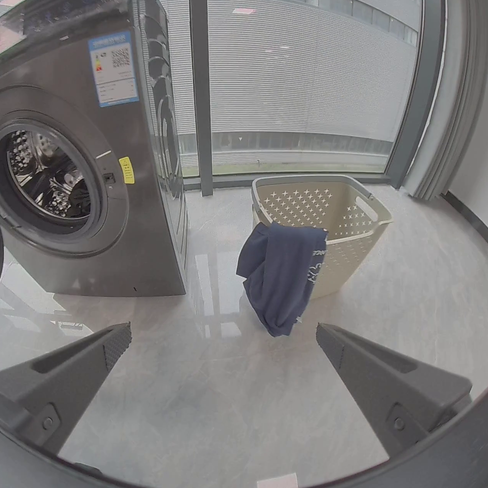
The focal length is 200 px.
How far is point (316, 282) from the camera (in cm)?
55.8
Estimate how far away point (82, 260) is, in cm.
50.6
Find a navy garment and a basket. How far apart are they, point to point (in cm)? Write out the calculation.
Navy garment: at (280, 259), depth: about 40.9 cm
Basket: at (334, 203), depth: about 66.0 cm
Offset across the image: about 32.5 cm
Depth offset = 66.0 - 40.9 = 25.1 cm
Total distance = sqrt(offset across the image^2 + depth offset^2) = sqrt(32.5^2 + 25.1^2) = 41.1 cm
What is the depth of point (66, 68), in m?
0.213
